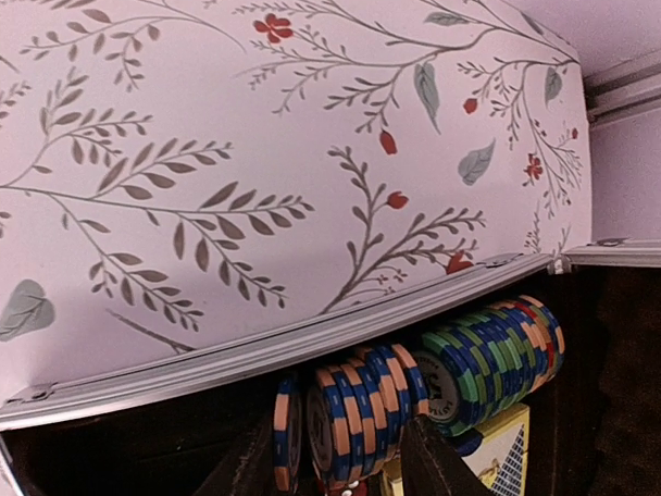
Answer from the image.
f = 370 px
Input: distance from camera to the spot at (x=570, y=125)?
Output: about 7.2 inches
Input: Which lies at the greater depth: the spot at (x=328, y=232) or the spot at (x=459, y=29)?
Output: the spot at (x=459, y=29)
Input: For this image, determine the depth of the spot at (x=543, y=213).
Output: about 6.7 inches
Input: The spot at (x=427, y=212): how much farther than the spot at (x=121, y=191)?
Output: about 1.4 inches
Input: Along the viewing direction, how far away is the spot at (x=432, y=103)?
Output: about 5.9 inches
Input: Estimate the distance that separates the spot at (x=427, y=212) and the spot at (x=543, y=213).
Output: about 2.9 inches
